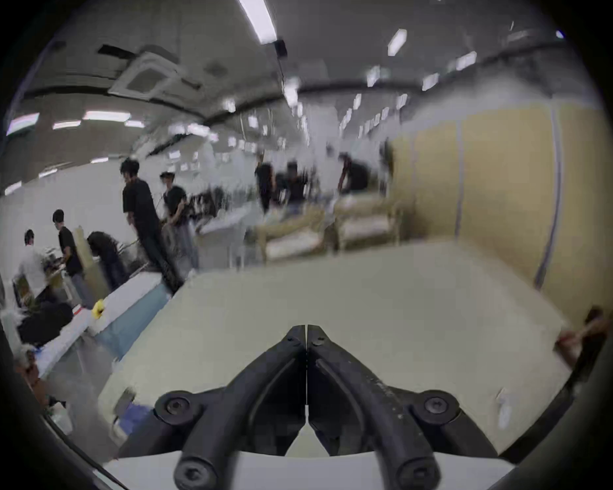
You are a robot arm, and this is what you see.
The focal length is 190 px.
farther from viewpoint the point at (x=380, y=291) vs the point at (x=336, y=124): the point at (x=336, y=124)
farther from viewpoint the point at (x=360, y=229) vs the point at (x=278, y=231): the point at (x=360, y=229)
farther from viewpoint the point at (x=447, y=196) vs the point at (x=335, y=137): the point at (x=335, y=137)
the point at (x=275, y=216) range from camera: 2.6 m
Euclidean the point at (x=380, y=291)–the point at (x=447, y=196): 1.5 m
